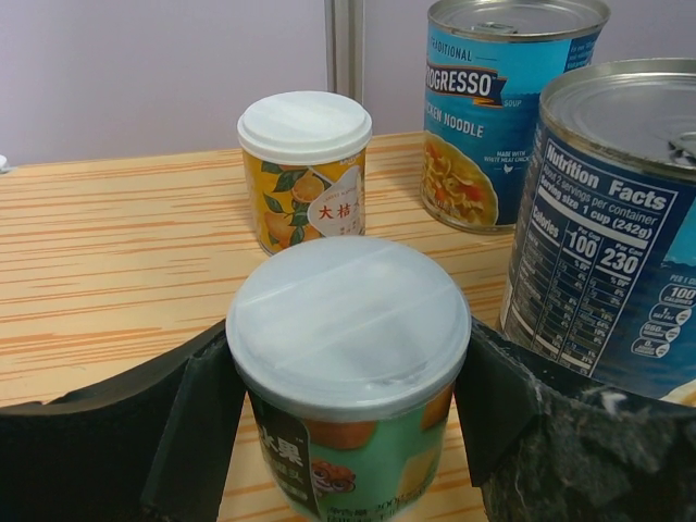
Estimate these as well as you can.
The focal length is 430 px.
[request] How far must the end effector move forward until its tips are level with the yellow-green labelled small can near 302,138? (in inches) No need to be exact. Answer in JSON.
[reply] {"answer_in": 4}
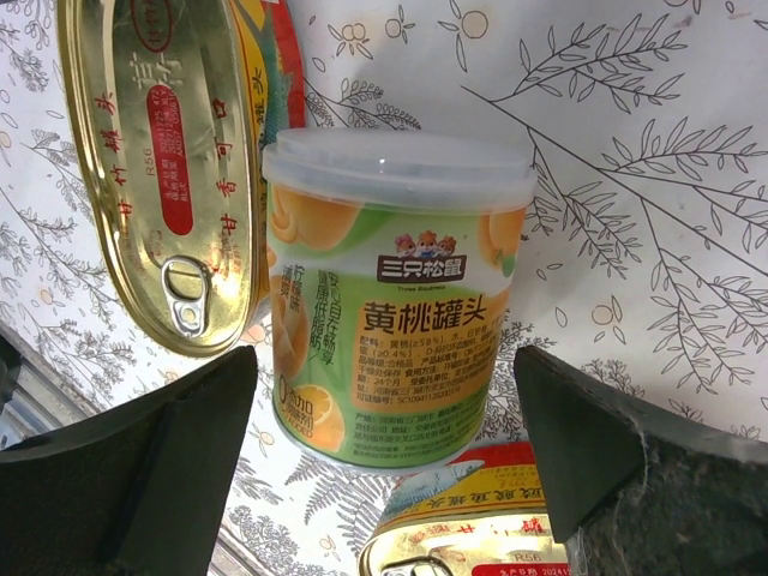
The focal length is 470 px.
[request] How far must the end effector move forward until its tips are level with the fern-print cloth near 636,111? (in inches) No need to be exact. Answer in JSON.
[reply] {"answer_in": 2}
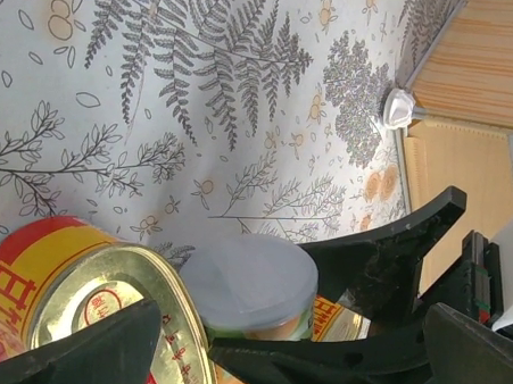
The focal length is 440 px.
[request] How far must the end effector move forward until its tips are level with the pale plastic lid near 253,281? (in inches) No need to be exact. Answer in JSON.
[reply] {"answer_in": 2}
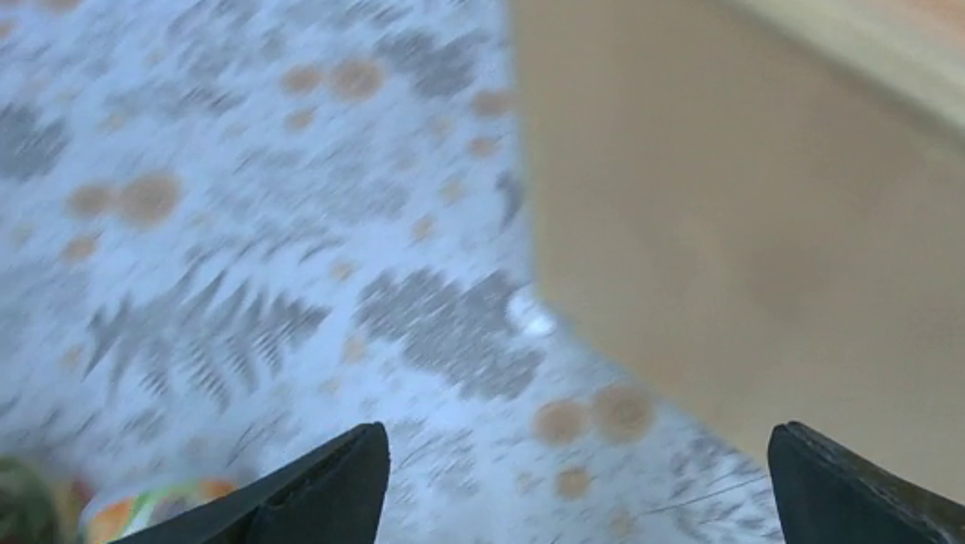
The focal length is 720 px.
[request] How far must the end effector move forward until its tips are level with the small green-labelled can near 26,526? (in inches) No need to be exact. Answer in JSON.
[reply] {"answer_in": 3}
